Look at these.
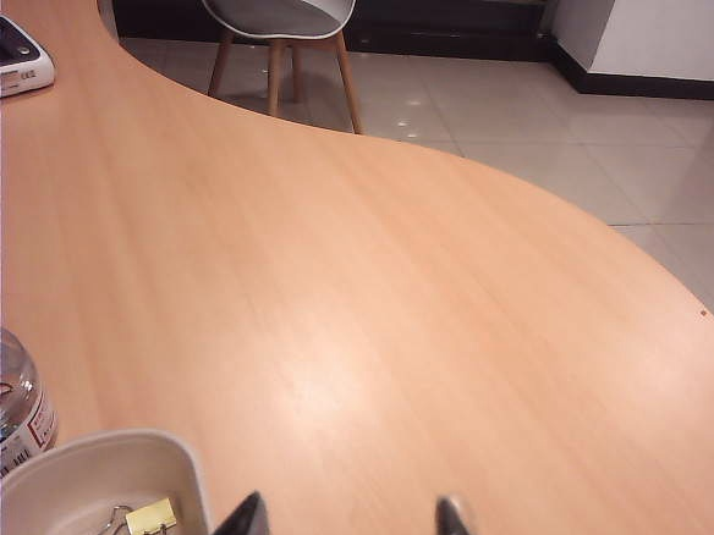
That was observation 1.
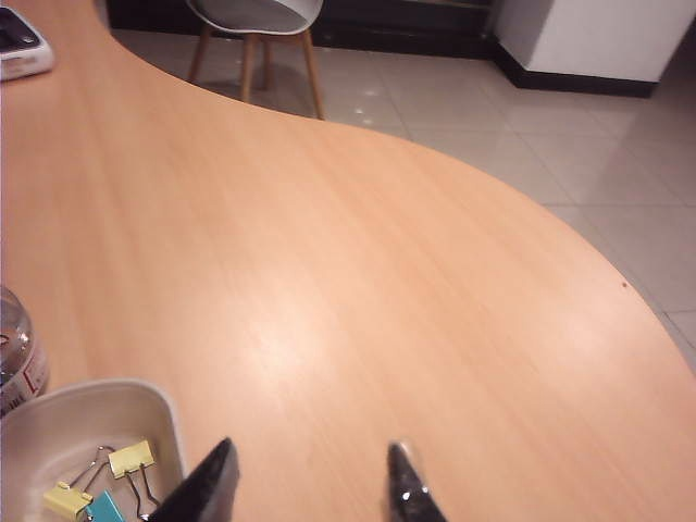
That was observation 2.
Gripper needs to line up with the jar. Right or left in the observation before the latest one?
Left.
